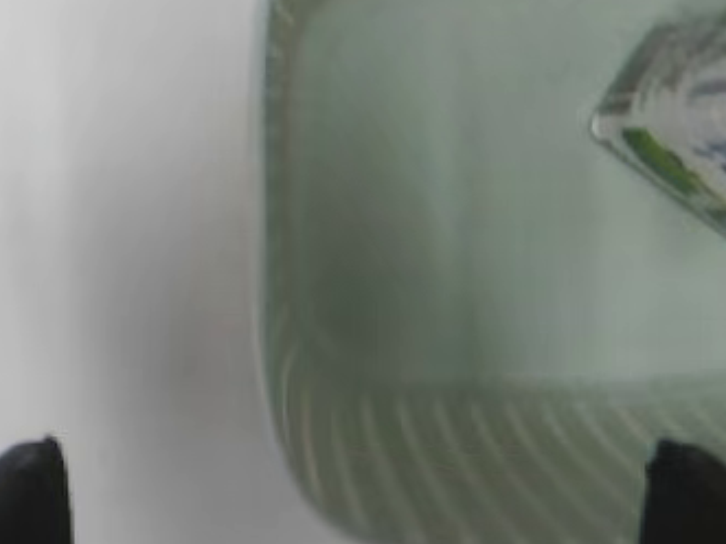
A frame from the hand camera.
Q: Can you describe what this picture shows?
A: A blurry close-up looks down into a pale green container on a light surface, with a shiny, partly visible item inside and dark gripper tips at the bottom corners.
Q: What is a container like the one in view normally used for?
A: It is normally used for holding or storing small items.
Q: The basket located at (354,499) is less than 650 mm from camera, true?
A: Yes
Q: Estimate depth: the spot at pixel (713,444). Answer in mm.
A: ~320 mm
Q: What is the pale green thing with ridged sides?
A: A plastic bin or basket
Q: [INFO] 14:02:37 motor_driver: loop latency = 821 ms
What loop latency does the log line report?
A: 821 ms
